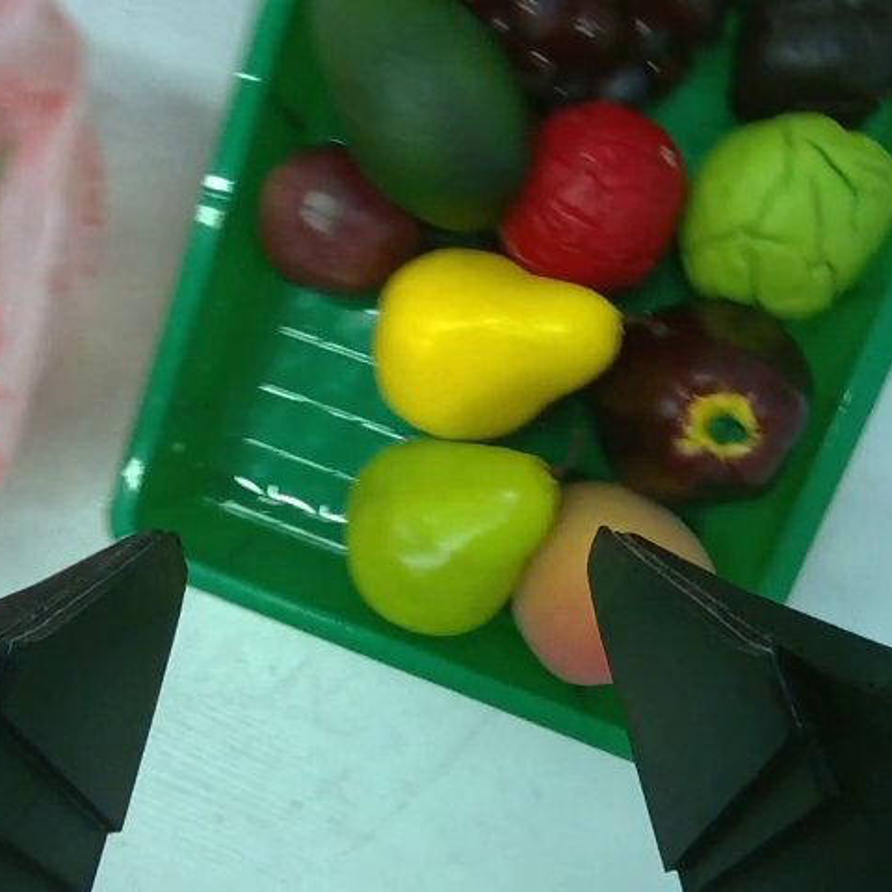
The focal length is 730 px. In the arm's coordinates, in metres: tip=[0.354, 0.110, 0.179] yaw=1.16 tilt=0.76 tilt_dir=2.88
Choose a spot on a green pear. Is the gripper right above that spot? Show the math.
Green pear: at (446, 532)
Where the gripper would land: (421, 459)
Error right in the picture ≈ 0.010 m
Error up in the picture ≈ -0.023 m
Picture right, in the arm's axes = (cos(yaw), sin(yaw)) = (cos(1.16), sin(1.16)) = (0.399, 0.917)
Picture up, in the arm's axes = (-sin(yaw), cos(yaw)) = (-0.917, 0.399)
Move = error right × picture right + error up × picture up = 0.010 × (0.399, 0.917) + (-0.023) × (-0.917, 0.399) = (0.025, 0.000) m
Goal = tip + move = (0.354, 0.110) + (0.025, 0.000) = (0.379, 0.110) m
Length of the move = √(0.025² + 0.000²) = 0.025 m
Lined up (within 0.02 m)? 0.025 ≥ 0.02, so no
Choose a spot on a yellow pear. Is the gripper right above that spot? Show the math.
Yellow pear: at (487, 342)
Where the gripper would land: (421, 459)
Error right in the picture ≈ 0.023 m
Error up in the picture ≈ 0.040 m
Picture right, in the arm's axes = (cos(yaw), sin(yaw)) = (cos(1.16), sin(1.16)) = (0.399, 0.917)
Picture up, in the arm's axes = (-sin(yaw), cos(yaw)) = (-0.917, 0.399)
Move = error right × picture right + error up × picture up = 0.023 × (0.399, 0.917) + 0.040 × (-0.917, 0.399) = (-0.028, 0.037) m
Goal = tip + move = (0.354, 0.110) + (-0.028, 0.037) = (0.326, 0.147) m
Length of the move = √((-0.028)² + 0.037²) = 0.046 m
Lined up (within 0.02 m)? 0.046 ≥ 0.02, so no
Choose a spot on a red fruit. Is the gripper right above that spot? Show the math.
Red fruit: at (599, 194)
Where the gripper would land: (421, 459)
Error right in the picture ≈ 0.058 m
Error up in the picture ≈ 0.090 m
Picture right, in the arm's axes = (cos(yaw), sin(yaw)) = (cos(1.16), sin(1.16)) = (0.399, 0.917)
Picture up, in the arm's axes = (-sin(yaw), cos(yaw)) = (-0.917, 0.399)
Move = error right × picture right + error up × picture up = 0.058 × (0.399, 0.917) + 0.090 × (-0.917, 0.399) = (-0.059, 0.089) m
Goal = tip + move = (0.354, 0.110) + (-0.059, 0.089) = (0.295, 0.199) m
Length of the move = √((-0.059)² + 0.089²) = 0.107 m
Lined up (within 0.02 m)? 0.107 ≥ 0.02, so no
